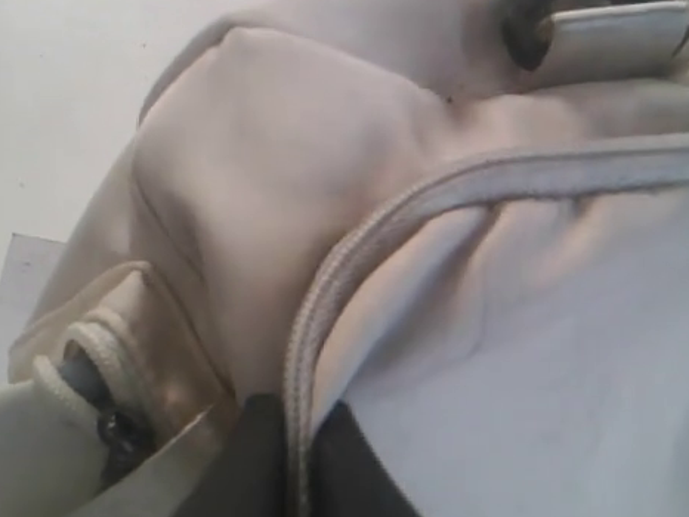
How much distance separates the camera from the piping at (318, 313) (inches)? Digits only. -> 4.7
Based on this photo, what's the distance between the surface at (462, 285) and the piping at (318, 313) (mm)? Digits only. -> 40
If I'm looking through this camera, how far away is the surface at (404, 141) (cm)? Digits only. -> 15.0
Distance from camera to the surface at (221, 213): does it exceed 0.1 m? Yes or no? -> yes
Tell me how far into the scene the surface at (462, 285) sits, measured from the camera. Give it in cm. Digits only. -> 14.6
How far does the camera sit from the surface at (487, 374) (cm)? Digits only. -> 15.3
